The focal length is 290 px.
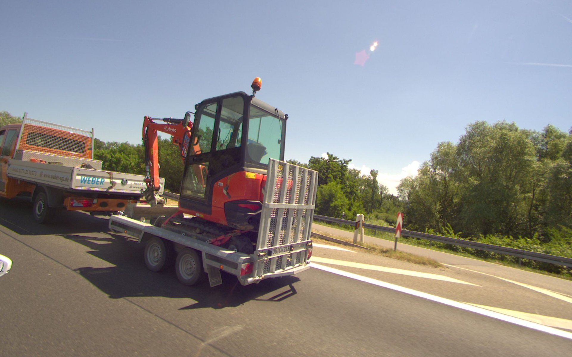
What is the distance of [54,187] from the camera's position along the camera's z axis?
6205mm

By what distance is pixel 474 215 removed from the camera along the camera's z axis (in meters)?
28.7

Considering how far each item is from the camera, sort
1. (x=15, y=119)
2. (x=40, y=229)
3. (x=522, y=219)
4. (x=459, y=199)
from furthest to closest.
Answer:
(x=15, y=119) → (x=459, y=199) → (x=522, y=219) → (x=40, y=229)

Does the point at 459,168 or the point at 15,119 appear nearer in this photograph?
the point at 459,168

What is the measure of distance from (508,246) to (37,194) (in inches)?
750

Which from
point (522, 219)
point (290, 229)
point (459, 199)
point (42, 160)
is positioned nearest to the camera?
point (290, 229)

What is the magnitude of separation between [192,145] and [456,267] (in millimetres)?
8049

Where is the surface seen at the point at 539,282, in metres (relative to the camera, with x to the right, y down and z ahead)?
(7.25, 2.64, 8.43)

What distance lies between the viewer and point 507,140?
28449mm

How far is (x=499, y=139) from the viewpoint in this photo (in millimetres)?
29286

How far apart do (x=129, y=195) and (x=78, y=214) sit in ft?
3.70

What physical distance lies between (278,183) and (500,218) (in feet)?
107

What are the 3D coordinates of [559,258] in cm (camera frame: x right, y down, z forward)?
(1057, 268, 1144)

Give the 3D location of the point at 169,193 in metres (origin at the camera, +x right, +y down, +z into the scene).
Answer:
(-2.58, 0.14, 6.43)

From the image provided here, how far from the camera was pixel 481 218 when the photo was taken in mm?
29202

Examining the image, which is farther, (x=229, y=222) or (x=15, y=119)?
(x=15, y=119)

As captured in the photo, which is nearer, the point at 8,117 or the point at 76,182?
the point at 76,182

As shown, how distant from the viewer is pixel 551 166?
24.7 metres

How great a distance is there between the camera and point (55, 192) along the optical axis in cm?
728

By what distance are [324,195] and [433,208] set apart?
3610 centimetres

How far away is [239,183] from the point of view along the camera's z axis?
4173 millimetres

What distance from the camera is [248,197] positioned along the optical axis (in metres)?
4.13

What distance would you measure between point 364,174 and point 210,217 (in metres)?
3.35
